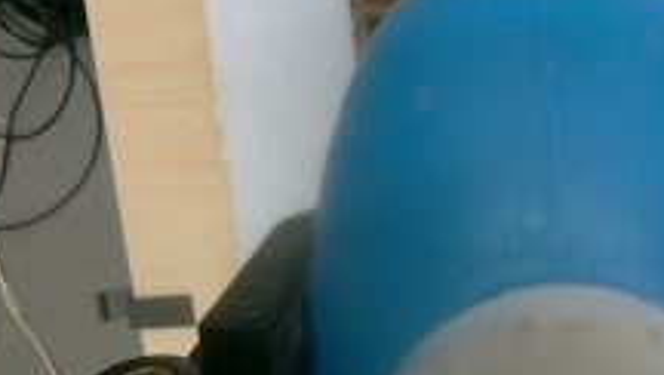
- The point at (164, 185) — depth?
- 0.452 meters
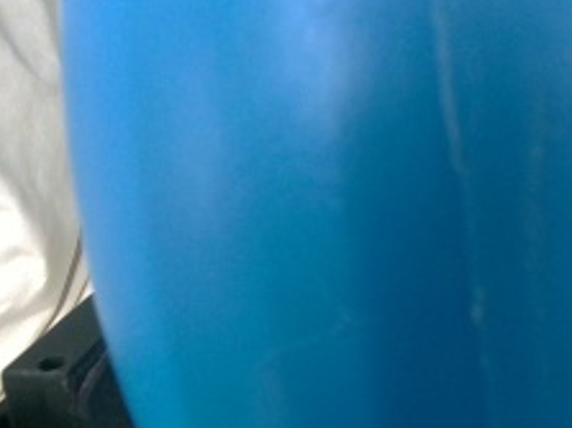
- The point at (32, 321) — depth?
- 0.325 meters
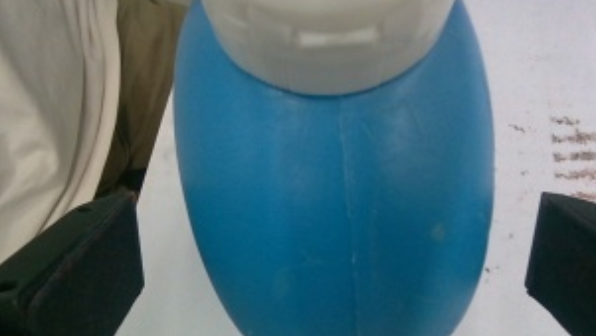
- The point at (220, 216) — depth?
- 0.062 meters
